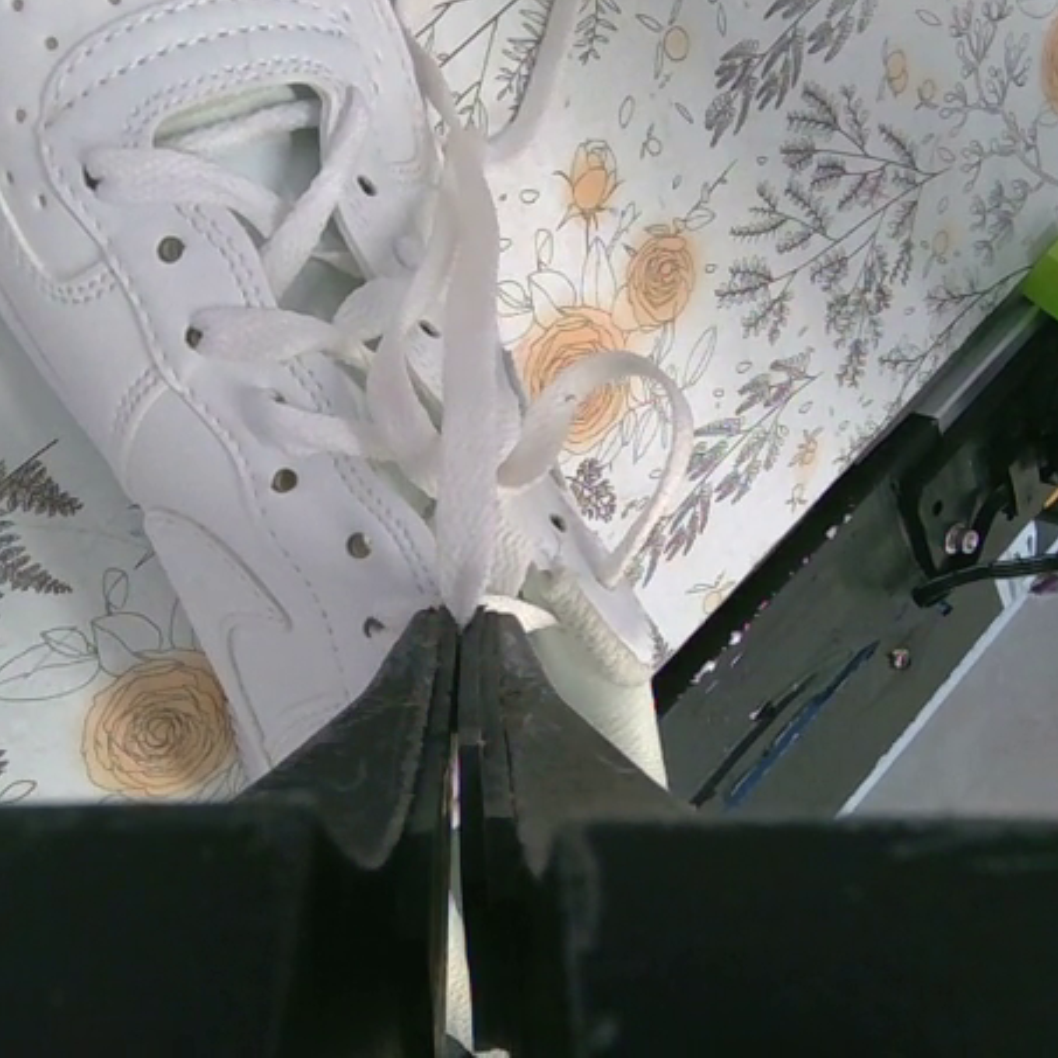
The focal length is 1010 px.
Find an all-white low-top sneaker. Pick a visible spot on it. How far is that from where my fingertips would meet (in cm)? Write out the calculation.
Where the fingertips would meet: pixel (471, 634), depth ≈ 14.9 cm
All-white low-top sneaker: pixel (162, 101), depth ≈ 14.9 cm
Ahead = object depth - fingertip depth = 14.9 - 14.9 = 0.0 cm
Right of the fingertips ≈ -4.6 cm
Down from the fingertips ≈ -7.9 cm
Distance = √(ahead² + right² + down²) = √(0.0² + (-4.6)² + (-7.9)²) = 9.1 cm
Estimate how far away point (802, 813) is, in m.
0.408
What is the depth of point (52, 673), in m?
0.230
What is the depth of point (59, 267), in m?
0.154
